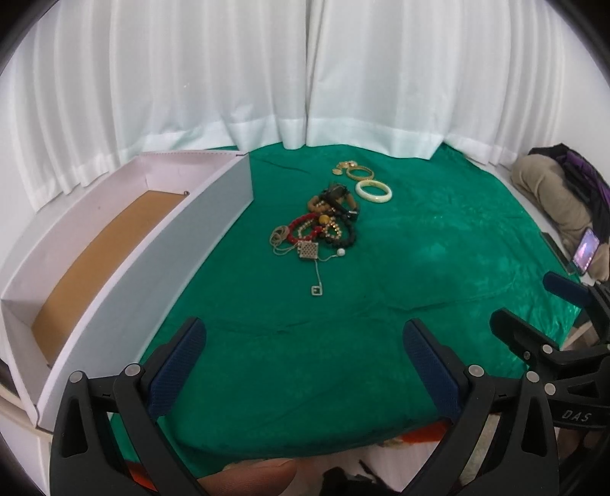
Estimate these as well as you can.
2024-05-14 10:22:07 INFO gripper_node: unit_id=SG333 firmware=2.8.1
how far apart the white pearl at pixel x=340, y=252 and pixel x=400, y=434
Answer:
25.1 cm
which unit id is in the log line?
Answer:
SG333
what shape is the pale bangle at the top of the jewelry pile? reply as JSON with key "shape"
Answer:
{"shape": "ring"}
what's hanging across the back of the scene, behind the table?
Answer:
white curtains
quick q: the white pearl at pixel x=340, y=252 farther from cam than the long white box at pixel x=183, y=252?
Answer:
yes
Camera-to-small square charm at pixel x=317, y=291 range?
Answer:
29.1 cm
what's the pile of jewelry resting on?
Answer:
The jewelry is resting on a green cloth.
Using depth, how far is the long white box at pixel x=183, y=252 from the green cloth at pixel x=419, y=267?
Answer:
33.1 cm
